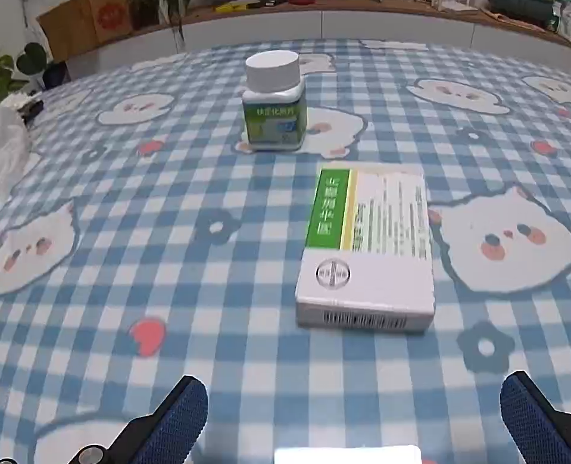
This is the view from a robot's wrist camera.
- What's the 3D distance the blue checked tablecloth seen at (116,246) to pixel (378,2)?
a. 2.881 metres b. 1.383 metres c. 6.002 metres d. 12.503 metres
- b.
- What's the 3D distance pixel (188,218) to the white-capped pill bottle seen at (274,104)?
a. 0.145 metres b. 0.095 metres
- b.
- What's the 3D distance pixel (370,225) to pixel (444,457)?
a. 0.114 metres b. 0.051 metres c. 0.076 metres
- a.
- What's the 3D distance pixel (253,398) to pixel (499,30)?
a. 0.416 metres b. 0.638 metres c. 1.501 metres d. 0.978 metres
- c.
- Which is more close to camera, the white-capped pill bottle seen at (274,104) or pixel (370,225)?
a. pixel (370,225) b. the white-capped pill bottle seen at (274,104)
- a.
